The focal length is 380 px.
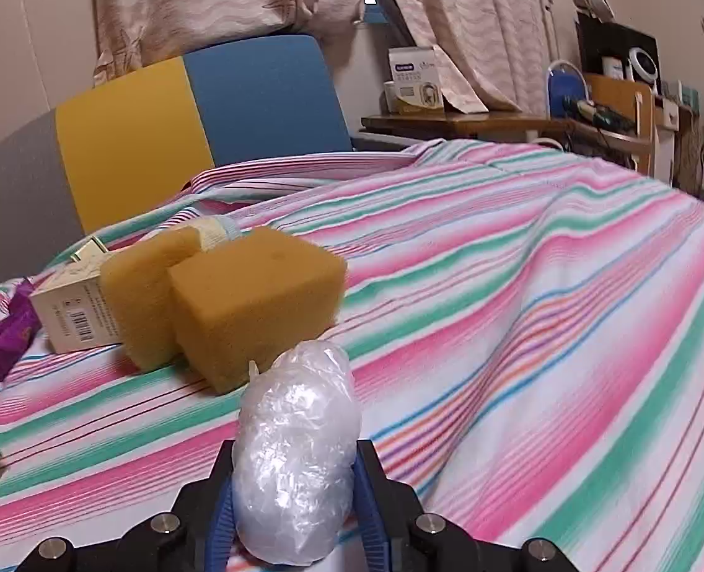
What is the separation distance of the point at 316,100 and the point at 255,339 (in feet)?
3.15

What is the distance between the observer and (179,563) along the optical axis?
5.5cm

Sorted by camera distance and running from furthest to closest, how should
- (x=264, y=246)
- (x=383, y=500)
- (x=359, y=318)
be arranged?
(x=359, y=318) > (x=264, y=246) > (x=383, y=500)

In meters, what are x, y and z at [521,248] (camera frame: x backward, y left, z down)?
(-0.261, -0.125, -0.031)

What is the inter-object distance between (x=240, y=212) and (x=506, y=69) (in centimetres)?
136.7

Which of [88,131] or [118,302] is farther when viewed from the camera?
[88,131]

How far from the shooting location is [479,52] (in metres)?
1.15

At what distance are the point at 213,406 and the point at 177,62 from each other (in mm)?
1015

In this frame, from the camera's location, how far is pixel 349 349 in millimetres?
185

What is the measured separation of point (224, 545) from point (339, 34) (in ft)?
4.34

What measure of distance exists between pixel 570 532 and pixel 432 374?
0.09 metres

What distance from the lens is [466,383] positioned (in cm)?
15.3

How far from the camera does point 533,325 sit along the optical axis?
0.528 ft

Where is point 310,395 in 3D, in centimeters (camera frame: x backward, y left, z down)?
(-11.1, 1.2, 3.3)

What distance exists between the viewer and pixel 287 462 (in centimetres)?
9.6

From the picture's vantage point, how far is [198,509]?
0.07 metres

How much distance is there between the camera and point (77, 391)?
0.563 feet

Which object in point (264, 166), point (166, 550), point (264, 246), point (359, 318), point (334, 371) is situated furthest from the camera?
point (264, 166)

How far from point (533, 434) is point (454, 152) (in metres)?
0.61

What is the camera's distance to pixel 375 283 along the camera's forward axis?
0.24 metres

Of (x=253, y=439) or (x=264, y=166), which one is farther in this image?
(x=264, y=166)

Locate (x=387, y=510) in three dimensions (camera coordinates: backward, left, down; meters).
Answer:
(-0.077, -0.010, 0.051)

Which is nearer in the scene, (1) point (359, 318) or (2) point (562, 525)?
(2) point (562, 525)
